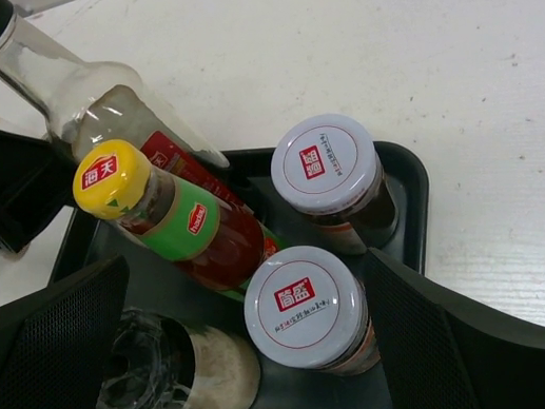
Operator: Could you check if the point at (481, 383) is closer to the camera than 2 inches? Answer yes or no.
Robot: No
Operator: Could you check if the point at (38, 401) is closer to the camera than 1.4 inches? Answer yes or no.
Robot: No
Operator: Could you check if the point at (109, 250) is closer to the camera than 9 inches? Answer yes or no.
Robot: No
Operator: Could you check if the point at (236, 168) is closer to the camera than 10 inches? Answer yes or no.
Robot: No
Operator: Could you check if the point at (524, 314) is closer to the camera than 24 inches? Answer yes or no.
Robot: Yes
